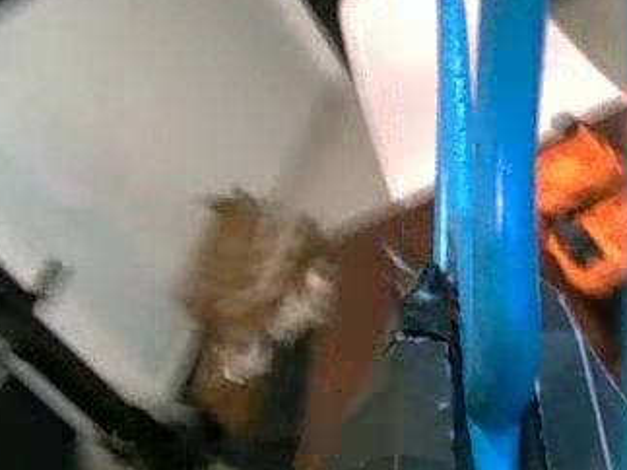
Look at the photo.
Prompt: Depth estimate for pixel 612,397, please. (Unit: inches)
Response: 2.9 in

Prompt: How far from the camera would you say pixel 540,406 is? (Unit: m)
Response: 0.072 m

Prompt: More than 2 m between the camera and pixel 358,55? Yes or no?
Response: No

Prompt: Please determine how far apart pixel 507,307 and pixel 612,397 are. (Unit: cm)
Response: 1.6 cm

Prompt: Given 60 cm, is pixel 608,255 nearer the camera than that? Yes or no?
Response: Yes

